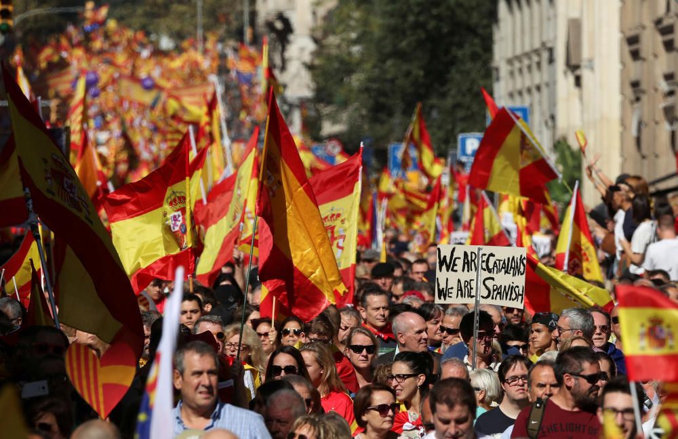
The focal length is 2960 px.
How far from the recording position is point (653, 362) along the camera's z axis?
38.2ft

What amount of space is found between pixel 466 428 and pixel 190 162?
750 inches

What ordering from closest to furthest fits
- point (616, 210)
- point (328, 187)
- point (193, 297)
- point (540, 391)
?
point (540, 391), point (193, 297), point (328, 187), point (616, 210)

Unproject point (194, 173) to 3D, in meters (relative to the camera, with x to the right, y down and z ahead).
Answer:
(-1.49, -0.47, 30.45)

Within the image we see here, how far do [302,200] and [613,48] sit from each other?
42.3 metres

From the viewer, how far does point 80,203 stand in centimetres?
1853

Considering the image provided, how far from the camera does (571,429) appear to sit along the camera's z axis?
47.7 feet

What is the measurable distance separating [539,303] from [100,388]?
342 inches

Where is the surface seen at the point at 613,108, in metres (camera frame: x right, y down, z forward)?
(5.84, -2.38, 63.16)

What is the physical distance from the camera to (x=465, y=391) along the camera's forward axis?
44.6 ft

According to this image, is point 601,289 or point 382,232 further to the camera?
point 382,232

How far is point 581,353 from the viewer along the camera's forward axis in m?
15.3

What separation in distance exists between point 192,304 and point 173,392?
7.63 metres

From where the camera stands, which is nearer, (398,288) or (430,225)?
(398,288)

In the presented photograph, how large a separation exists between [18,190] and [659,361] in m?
11.1

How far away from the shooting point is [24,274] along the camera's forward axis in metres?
24.8

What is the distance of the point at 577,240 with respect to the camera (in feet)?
94.8

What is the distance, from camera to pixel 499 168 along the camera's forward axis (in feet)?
105

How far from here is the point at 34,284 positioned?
18.5 m

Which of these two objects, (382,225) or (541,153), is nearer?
(541,153)

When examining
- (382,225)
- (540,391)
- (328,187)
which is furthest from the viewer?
(382,225)

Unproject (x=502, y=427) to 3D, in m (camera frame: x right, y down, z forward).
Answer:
(0.91, 1.15, 16.47)

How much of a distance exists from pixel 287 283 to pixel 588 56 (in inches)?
1766
